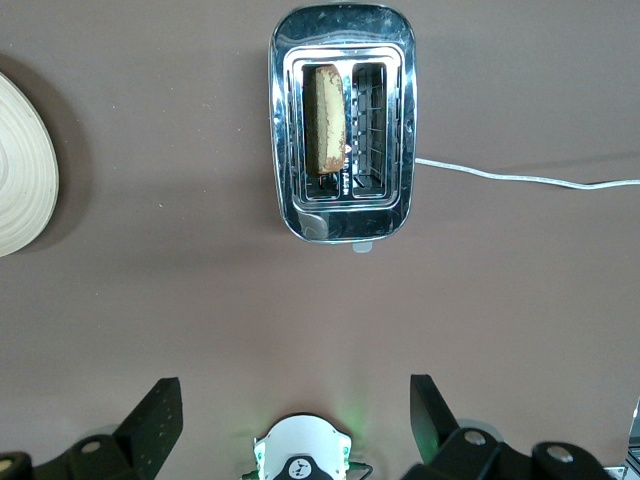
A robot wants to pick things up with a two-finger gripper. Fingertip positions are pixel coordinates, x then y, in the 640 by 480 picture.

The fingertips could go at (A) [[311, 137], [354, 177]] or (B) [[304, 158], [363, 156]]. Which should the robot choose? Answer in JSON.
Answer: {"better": "B", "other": "slips"}

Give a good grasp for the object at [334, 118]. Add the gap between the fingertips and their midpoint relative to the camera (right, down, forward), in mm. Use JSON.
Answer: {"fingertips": [[300, 144], [365, 139]], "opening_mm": 69, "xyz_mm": [12, -105, 406]}

